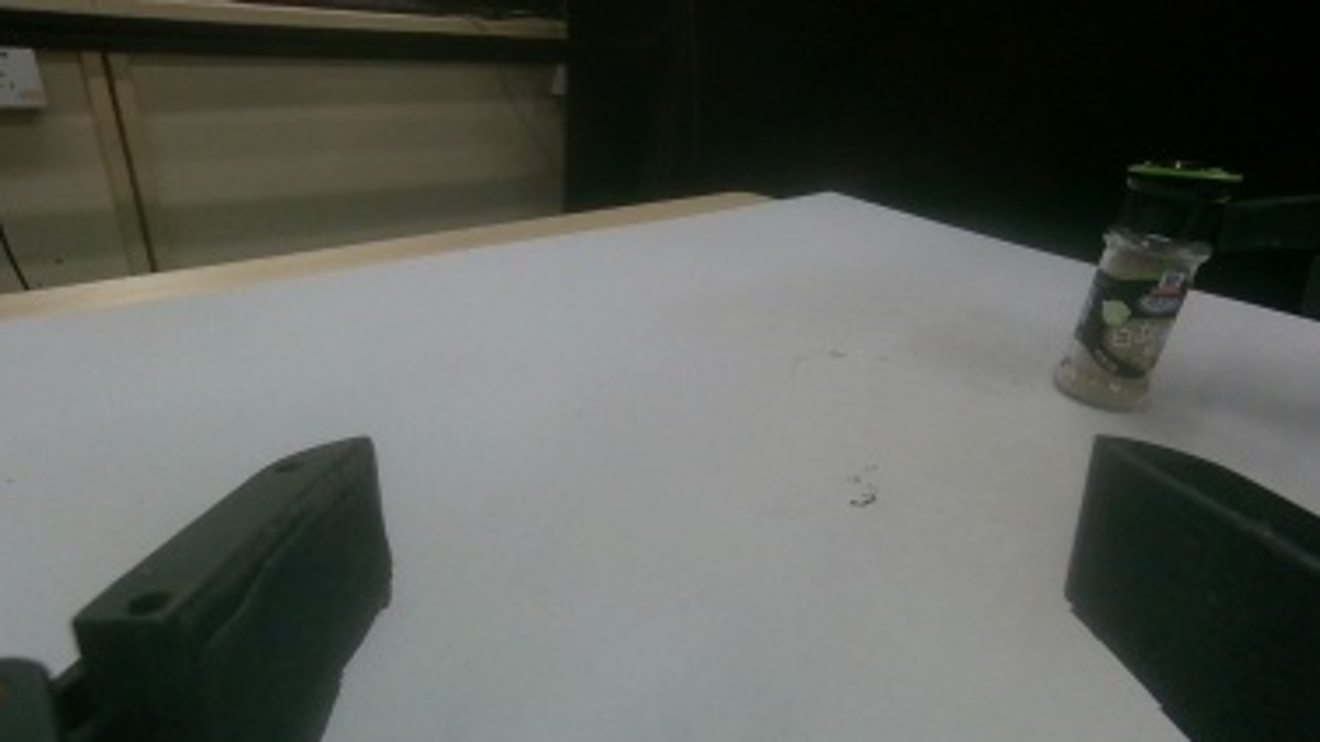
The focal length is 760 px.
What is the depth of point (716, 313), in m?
0.419
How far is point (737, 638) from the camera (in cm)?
20.6
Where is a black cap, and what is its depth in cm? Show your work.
Position in the image: (1178, 194)
Opposite edges: (1172, 235), (1187, 163)
Apparent size = √((1187 - 1172)² + (235 - 163)²) = 74 px
True size ≈ 3.2 cm
Distance from the camera = focal length · true size / apparent size = 760 · 3.2 / 74 = 32.9 cm
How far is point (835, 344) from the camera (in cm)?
39.5
